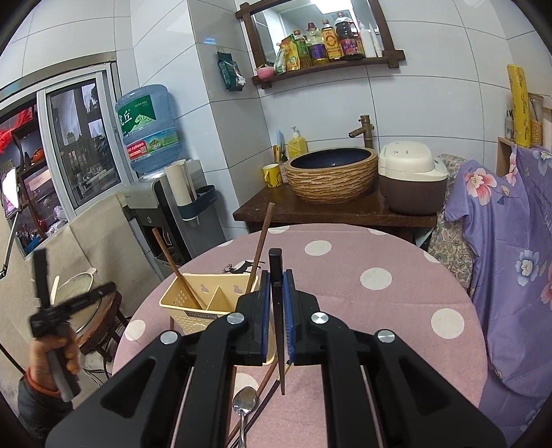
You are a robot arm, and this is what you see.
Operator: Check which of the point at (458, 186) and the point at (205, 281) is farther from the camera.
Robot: The point at (458, 186) sits farther back.
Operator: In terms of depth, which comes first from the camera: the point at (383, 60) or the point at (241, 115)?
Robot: the point at (383, 60)
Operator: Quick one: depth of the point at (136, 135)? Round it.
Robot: 0.70 m or so.
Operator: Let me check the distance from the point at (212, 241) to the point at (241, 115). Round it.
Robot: Around 0.64 m.
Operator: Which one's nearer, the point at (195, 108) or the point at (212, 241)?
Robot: The nearer one is the point at (195, 108).
